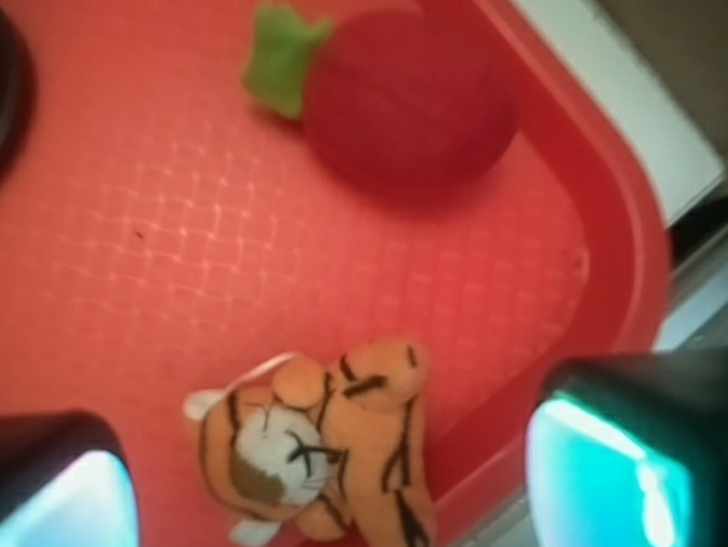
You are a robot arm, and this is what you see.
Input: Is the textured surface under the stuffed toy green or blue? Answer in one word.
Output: Red
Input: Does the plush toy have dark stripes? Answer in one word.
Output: Yes
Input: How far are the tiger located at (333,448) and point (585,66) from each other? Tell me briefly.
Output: 155 mm or so.
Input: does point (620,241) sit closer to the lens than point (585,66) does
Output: Yes.
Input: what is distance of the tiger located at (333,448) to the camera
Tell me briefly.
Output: The camera is 120 mm from the tiger located at (333,448).
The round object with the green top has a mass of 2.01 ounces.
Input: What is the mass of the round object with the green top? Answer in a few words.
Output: 2.01 ounces
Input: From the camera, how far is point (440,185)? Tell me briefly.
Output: Point (440,185) sits about 140 mm away.
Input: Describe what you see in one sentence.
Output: A striped orange plush tiger and a round, dark red object with a green top sit on a red textured tray, with parts of your gripper visible at the lower edges.
